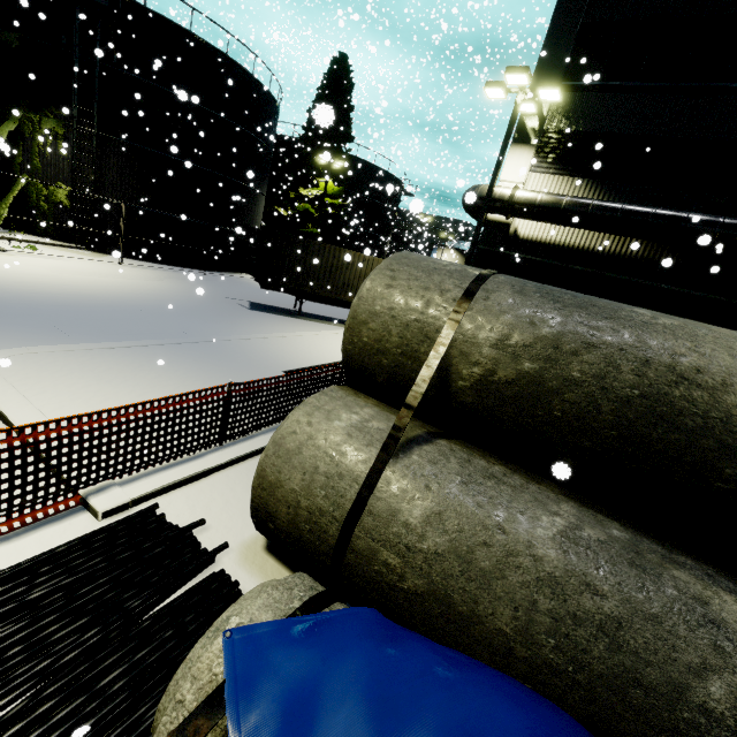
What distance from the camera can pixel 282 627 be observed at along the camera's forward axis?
1646 millimetres

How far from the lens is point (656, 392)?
2.98 meters

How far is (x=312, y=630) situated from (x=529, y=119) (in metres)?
17.1

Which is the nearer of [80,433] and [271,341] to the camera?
[80,433]

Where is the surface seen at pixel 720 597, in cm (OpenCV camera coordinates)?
(249, 161, 260)

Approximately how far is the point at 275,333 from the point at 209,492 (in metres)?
8.75

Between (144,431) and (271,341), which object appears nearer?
(144,431)

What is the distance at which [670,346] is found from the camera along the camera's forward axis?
3107mm

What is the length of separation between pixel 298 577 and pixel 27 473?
3456mm

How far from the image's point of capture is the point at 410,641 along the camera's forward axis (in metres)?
1.46

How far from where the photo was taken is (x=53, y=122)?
18.2m

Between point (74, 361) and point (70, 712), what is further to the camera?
point (74, 361)

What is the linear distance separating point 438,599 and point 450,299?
9.01 ft

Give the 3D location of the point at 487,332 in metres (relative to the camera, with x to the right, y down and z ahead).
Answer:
(1.17, -0.36, 3.62)

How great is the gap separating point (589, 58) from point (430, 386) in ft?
51.9

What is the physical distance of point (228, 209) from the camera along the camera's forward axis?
80.8ft

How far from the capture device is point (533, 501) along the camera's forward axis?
319 centimetres

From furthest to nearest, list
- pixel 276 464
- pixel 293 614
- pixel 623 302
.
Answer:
1. pixel 623 302
2. pixel 276 464
3. pixel 293 614

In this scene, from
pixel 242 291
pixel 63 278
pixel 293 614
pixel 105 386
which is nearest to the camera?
pixel 293 614

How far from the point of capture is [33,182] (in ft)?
62.6

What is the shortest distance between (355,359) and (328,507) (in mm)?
1691

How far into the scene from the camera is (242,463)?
582 cm

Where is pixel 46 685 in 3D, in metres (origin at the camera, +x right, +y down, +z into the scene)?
(-2.31, 2.28, 2.64)
